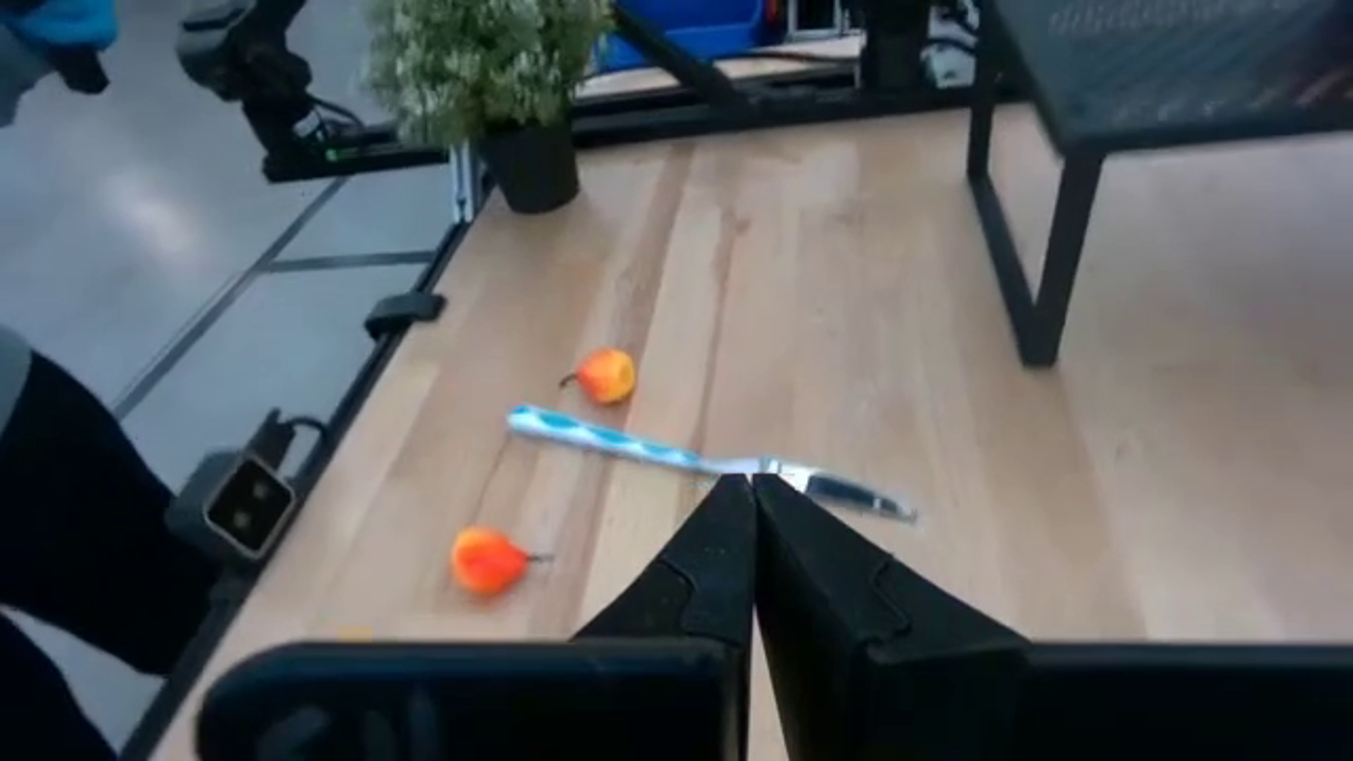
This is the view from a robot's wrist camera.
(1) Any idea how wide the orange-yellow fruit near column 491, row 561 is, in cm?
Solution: The orange-yellow fruit near column 491, row 561 has a width of 3.5 cm.
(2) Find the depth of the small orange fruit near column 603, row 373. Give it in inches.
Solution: From the lens, the small orange fruit near column 603, row 373 is about 15.5 in away.
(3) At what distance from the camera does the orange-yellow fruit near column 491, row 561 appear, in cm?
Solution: Measured from the camera, the orange-yellow fruit near column 491, row 561 is 31.9 cm away.
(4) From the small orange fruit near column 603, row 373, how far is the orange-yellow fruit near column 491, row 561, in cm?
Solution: The straight-line distance between the small orange fruit near column 603, row 373 and the orange-yellow fruit near column 491, row 561 is 12.4 cm.
